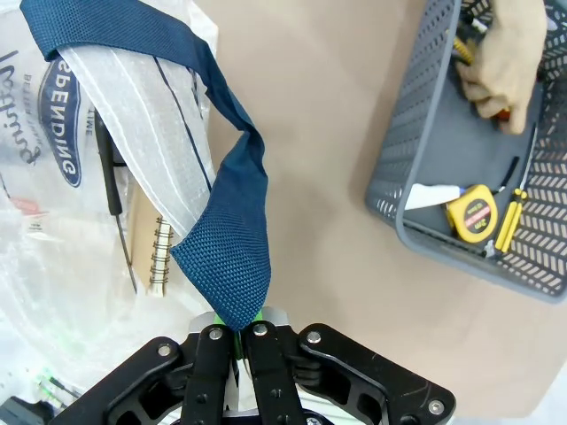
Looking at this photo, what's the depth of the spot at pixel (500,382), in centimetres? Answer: 35.2 cm
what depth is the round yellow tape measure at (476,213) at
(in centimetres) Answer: 30.8 cm
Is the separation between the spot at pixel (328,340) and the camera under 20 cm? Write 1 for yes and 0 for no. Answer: 1
